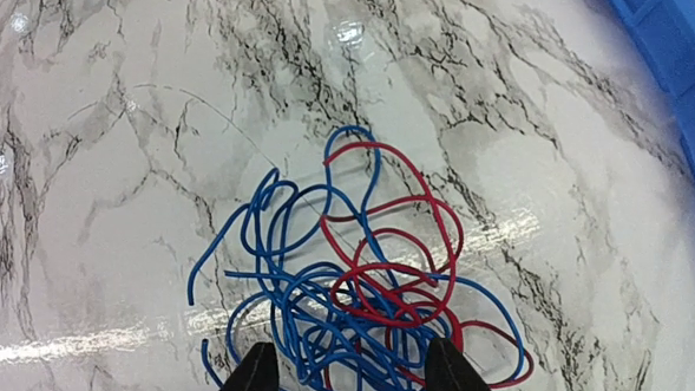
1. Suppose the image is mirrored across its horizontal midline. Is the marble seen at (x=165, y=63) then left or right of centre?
left
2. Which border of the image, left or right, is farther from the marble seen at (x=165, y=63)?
right
